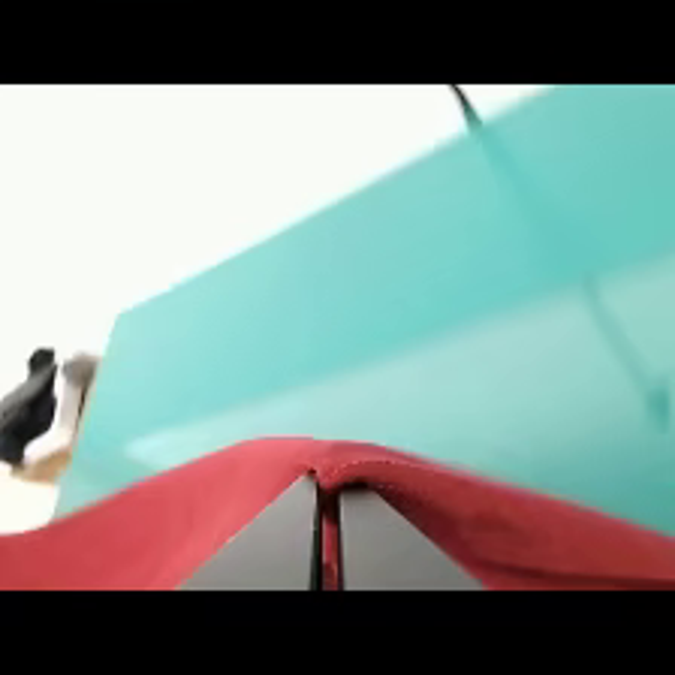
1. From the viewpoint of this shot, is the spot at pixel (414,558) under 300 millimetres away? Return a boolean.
True
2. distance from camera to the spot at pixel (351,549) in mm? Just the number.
150
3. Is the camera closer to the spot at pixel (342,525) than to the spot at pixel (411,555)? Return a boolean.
False
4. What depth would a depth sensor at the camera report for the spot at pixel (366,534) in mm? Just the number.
150
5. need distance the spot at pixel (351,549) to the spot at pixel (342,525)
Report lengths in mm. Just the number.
12
